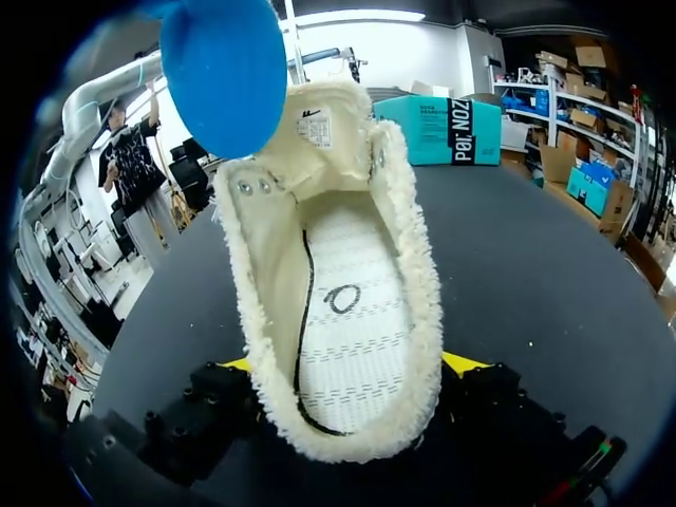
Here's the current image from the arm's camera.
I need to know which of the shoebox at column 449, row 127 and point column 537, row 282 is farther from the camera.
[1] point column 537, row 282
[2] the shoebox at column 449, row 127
2
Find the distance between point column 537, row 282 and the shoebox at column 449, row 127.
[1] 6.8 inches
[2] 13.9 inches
2
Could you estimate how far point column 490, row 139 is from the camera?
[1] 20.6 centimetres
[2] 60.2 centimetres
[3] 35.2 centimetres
3
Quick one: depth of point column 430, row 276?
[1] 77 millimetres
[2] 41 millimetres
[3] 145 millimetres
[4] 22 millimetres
1
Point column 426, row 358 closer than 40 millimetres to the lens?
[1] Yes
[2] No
2
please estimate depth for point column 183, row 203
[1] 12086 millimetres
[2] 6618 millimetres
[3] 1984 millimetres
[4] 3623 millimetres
3
